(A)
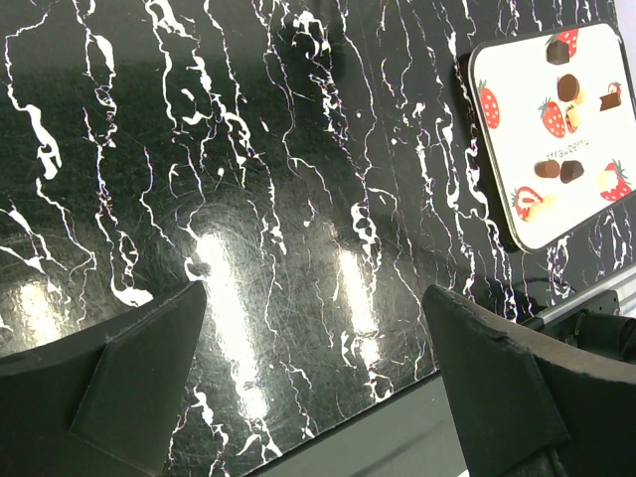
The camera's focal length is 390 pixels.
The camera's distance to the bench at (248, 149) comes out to 34 centimetres.
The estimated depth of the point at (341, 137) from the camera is 38 centimetres.
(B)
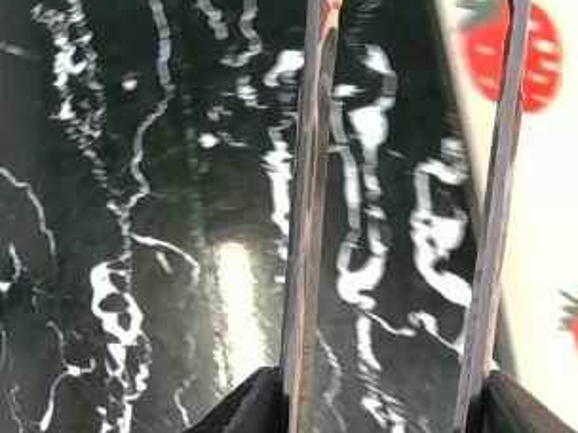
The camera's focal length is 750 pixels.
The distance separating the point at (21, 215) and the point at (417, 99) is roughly 21 centimetres.
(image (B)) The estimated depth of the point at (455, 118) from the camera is 35 centimetres.
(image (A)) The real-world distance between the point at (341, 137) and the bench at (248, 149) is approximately 10 centimetres.
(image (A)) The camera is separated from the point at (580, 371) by 6 centimetres.
